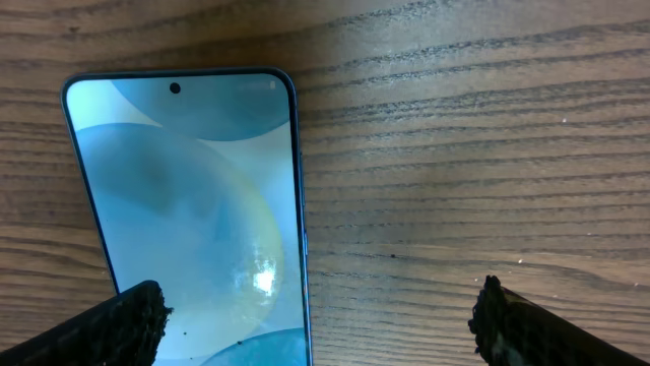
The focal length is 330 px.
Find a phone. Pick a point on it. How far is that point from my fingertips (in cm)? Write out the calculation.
Where the fingertips would meet: pixel (322, 300), depth ≈ 9.5 cm
Phone: pixel (186, 141), depth ≈ 10.9 cm
Ahead = object depth - fingertip depth = 10.9 - 9.5 = 1.4 cm
Right of the fingertips ≈ -4.5 cm
Down from the fingertips ≈ -4.8 cm
Distance = sqrt(ahead^2 + right^2 + down^2) = sqrt(1.4^2 + (-4.5)^2 + (-4.8)^2) = 6.7 cm
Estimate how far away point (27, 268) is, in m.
0.133
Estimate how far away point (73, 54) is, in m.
0.108
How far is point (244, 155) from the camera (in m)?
0.111
